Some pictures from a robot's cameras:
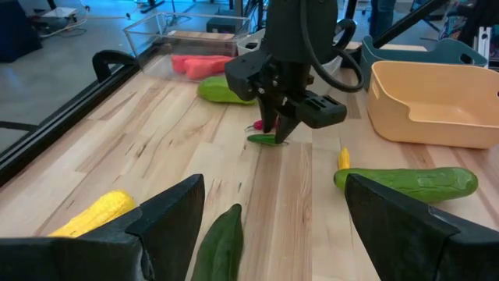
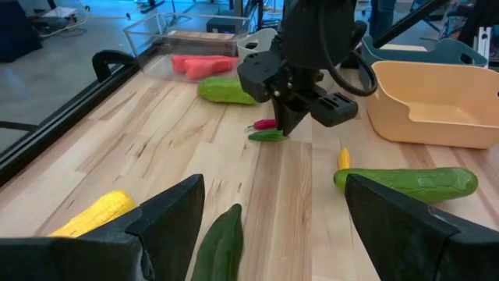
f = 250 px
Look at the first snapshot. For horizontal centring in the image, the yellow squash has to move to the right.
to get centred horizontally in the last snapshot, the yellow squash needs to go right.
